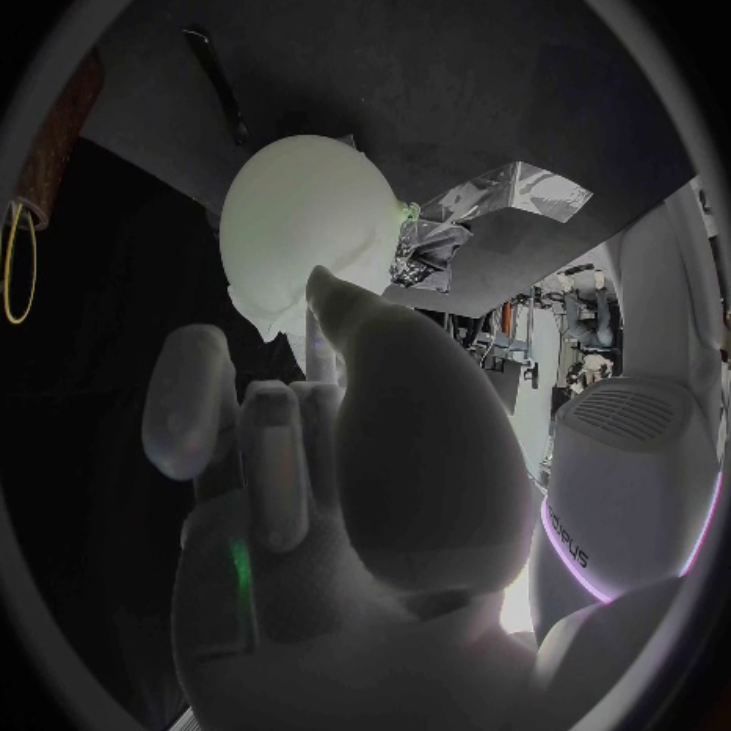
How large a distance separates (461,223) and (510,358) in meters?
1.503

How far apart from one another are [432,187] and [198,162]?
289 millimetres

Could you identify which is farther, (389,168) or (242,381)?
(242,381)

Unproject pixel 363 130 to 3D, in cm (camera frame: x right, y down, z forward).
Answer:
(0.0, -17.2, 14.8)

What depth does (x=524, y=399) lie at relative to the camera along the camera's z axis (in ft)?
7.909

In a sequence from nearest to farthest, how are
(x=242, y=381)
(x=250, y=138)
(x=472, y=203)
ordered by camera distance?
(x=250, y=138) < (x=472, y=203) < (x=242, y=381)

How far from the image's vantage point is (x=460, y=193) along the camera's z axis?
0.650 ft

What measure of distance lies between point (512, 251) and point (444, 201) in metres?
0.151

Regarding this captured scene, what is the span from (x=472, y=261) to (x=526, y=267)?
10.0 cm

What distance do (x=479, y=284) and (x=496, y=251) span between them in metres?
0.147

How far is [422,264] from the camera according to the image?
0.353 meters

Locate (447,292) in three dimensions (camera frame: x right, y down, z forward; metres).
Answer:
(0.216, -0.151, 0.516)

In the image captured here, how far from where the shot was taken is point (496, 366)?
1.397 m

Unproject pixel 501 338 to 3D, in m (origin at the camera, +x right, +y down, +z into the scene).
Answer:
(0.995, -0.157, 1.368)

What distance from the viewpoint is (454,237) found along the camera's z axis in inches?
11.05

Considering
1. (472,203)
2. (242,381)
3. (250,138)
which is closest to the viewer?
(250,138)

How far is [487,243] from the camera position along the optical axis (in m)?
0.280

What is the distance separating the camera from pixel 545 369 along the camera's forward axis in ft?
7.486

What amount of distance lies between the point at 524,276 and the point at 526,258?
70 mm

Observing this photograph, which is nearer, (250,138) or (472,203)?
(250,138)

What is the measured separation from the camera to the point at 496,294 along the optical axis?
45.4 centimetres

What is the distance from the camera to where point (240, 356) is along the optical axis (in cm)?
78.4
